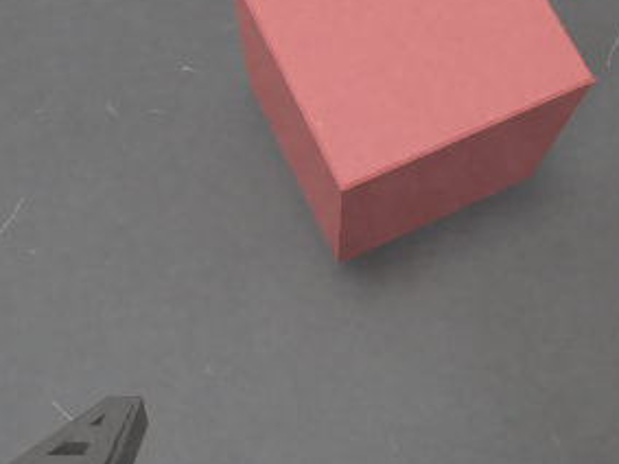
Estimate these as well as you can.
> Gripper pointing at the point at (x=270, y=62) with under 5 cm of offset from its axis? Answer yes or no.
yes
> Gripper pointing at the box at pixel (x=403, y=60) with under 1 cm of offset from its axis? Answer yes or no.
no
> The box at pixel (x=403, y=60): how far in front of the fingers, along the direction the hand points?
about 8.0 cm
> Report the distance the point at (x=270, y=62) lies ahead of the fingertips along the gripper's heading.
about 8.7 cm
